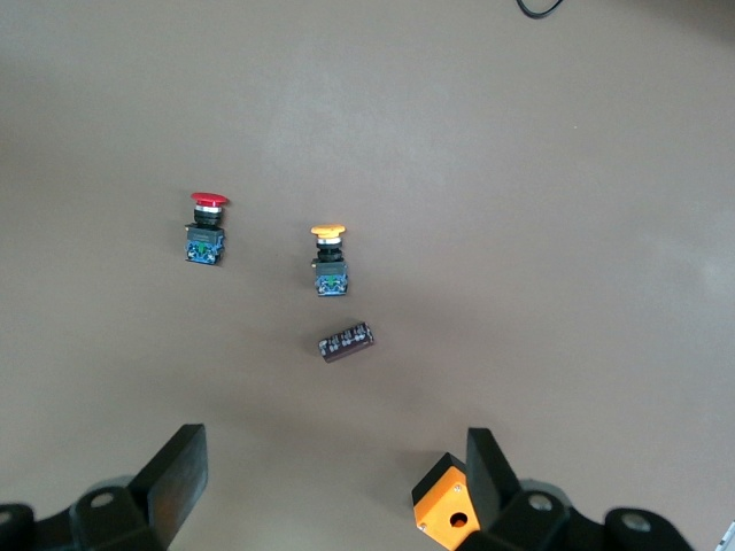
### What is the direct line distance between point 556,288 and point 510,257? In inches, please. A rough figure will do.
3

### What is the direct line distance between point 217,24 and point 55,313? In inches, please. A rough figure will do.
16

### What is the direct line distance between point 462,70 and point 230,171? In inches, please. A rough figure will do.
11

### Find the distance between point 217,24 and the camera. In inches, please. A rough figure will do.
19

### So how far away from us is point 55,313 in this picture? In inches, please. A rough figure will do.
21

